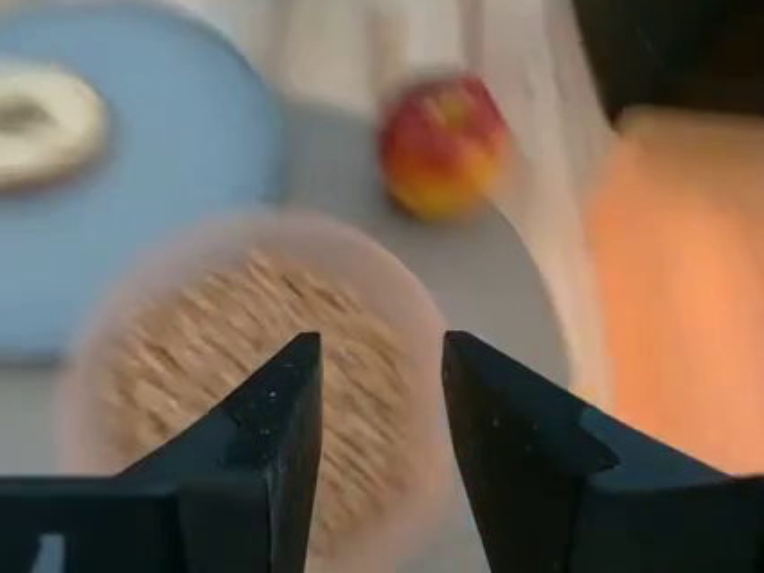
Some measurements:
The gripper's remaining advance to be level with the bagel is 274 mm.
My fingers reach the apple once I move 46 mm to the right, 7 mm up and 210 mm forward.
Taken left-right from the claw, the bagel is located 215 mm to the left.
